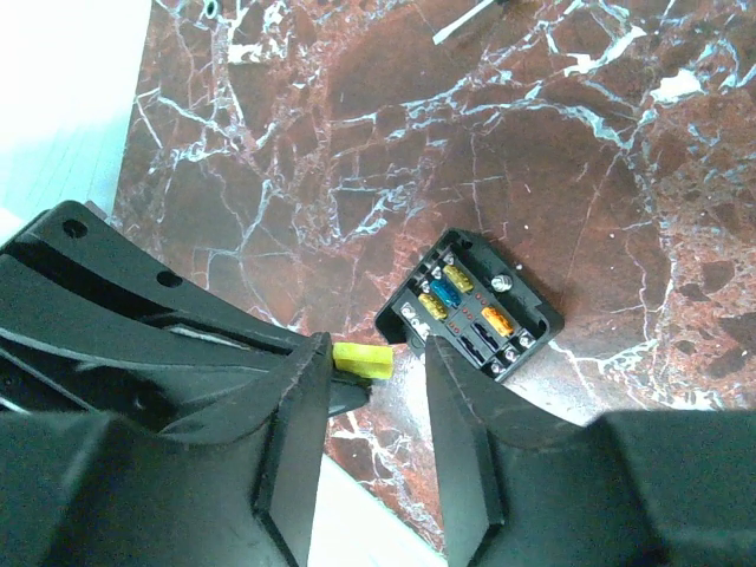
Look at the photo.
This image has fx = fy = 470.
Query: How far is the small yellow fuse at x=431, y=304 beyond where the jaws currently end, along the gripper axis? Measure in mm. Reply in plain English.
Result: Looking down the gripper's axis, the fingertips are behind the small yellow fuse at x=431, y=304 by 93 millimeters.
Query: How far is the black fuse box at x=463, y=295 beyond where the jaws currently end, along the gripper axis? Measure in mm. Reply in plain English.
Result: Looking down the gripper's axis, the fingertips are behind the black fuse box at x=463, y=295 by 94 millimeters.
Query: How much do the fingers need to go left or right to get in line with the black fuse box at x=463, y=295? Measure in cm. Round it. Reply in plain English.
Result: For the fingers to line up with the black fuse box at x=463, y=295, the hand should shift 6 centimeters right.
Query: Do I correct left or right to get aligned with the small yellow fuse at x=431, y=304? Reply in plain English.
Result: Aligning the TCP with the small yellow fuse at x=431, y=304 requires a shift to the right.
